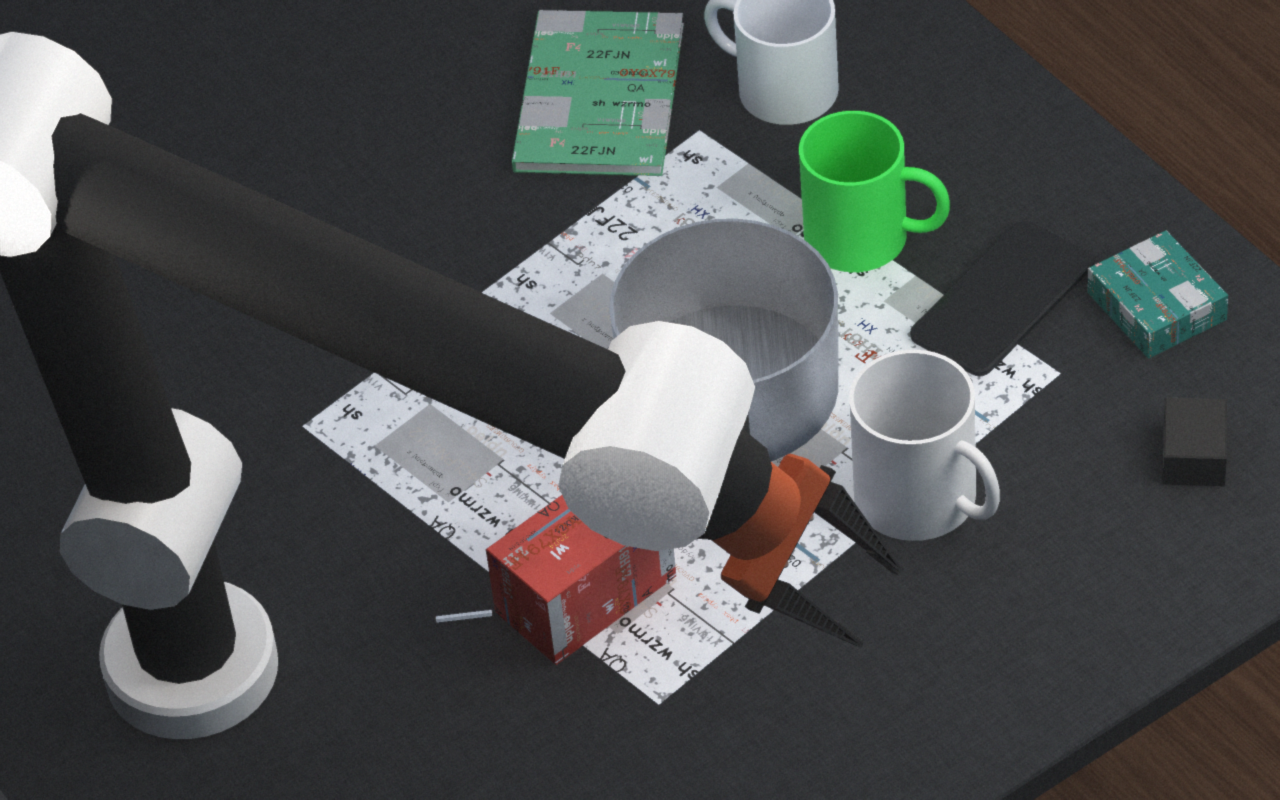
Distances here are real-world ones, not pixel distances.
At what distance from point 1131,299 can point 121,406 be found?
821 millimetres

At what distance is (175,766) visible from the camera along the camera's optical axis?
2895 mm

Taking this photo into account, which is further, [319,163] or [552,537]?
[319,163]

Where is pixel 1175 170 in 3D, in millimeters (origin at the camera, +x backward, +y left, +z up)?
(-4092, -537, 230)

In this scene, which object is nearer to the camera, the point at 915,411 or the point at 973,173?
the point at 915,411

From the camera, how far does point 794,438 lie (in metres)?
3.038

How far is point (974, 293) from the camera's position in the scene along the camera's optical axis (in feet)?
10.267

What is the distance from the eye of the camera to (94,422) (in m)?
2.693

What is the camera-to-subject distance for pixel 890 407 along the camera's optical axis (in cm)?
300.0

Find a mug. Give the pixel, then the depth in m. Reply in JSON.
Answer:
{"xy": [860, 191], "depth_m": 3.097}

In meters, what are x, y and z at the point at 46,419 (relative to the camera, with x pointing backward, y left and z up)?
(-3.122, 0.454, -0.015)

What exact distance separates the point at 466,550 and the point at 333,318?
21.27 inches

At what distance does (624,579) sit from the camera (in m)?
2.929

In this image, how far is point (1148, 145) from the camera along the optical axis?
13.511ft

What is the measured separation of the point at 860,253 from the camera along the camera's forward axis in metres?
3.148

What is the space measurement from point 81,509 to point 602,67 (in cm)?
73.9

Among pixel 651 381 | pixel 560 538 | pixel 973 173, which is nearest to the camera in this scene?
pixel 651 381

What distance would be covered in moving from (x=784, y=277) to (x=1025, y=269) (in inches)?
7.53
